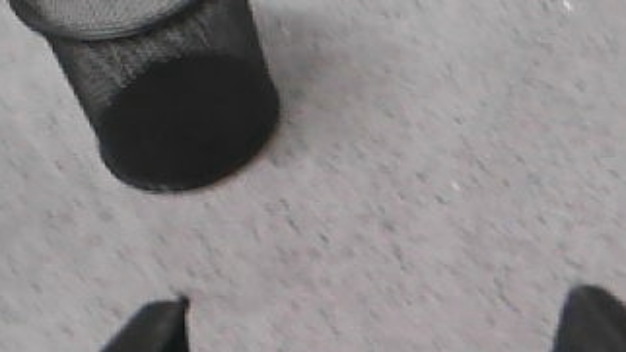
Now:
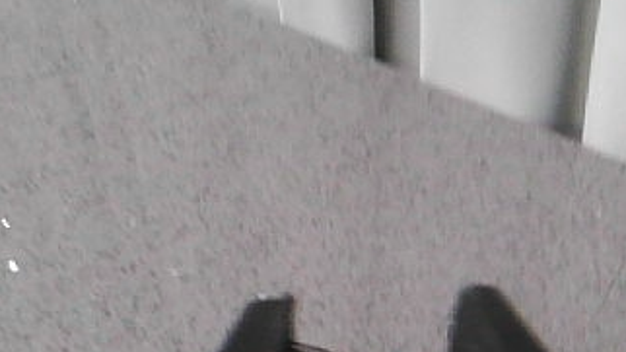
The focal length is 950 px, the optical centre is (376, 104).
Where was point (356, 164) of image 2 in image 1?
out of view
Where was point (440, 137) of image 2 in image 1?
out of view
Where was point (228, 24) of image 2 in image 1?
out of view
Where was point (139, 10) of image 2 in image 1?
out of view
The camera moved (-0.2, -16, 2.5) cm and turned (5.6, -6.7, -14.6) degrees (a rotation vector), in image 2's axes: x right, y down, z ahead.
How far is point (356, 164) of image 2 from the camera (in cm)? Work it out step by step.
Same point in image 1: out of view, so can't triangulate
Depth by eye ≈ 57.4 cm
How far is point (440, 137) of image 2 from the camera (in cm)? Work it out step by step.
Same point in image 1: out of view, so can't triangulate
Depth by eye ≈ 59.2 cm
